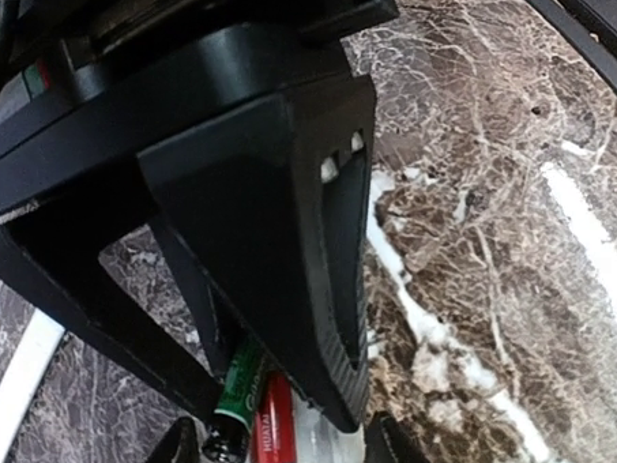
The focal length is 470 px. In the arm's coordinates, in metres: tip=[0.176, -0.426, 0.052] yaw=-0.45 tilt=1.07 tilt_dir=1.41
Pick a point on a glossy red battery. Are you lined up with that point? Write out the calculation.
Glossy red battery: pixel (274, 424)
Going straight down, the gripper lands at: (284, 436)
Error right in the image: about -0.010 m
Error up in the image: about 0.005 m
Image right, in the arm's axes = (cos(yaw), sin(yaw)) = (cos(-0.45), sin(-0.45)) = (0.900, -0.435)
Image up, in the arm's axes = (-sin(yaw), cos(yaw)) = (0.435, 0.900)
Move = error right * image right + error up * image up = -0.010 * (0.900, -0.435) + 0.005 * (0.435, 0.900) = (-0.007, 0.009) m
Goal = tip + move = (0.176, -0.426) + (-0.007, 0.009) = (0.169, -0.417) m
Length of the move = sqrt((-0.007)^2 + 0.009^2) = 0.011 m
Lined up (within 0.02 m)? 0.011 < 0.02, so yes
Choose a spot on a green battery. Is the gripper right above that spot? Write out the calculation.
Green battery: pixel (241, 395)
Going straight down, the gripper lands at: (284, 436)
Error right in the image: about -0.011 m
Error up in the image: about 0.010 m
Image right, in the arm's axes = (cos(yaw), sin(yaw)) = (cos(-0.45), sin(-0.45)) = (0.900, -0.435)
Image up, in the arm's axes = (-sin(yaw), cos(yaw)) = (0.435, 0.900)
Move = error right * image right + error up * image up = -0.011 * (0.900, -0.435) + 0.010 * (0.435, 0.900) = (-0.006, 0.014) m
Goal = tip + move = (0.176, -0.426) + (-0.006, 0.014) = (0.170, -0.412) m
Length of the move = sqrt((-0.006)^2 + 0.014^2) = 0.015 m
Lined up (within 0.02 m)? 0.015 < 0.02, so yes
